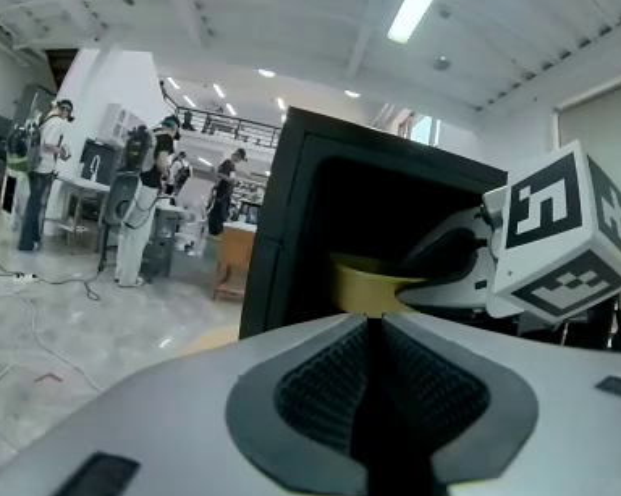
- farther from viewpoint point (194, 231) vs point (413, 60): point (194, 231)
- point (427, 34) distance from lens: 4.8 feet
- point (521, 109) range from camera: 5.3 feet
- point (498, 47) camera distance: 4.1 feet
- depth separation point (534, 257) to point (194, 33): 6.7 feet
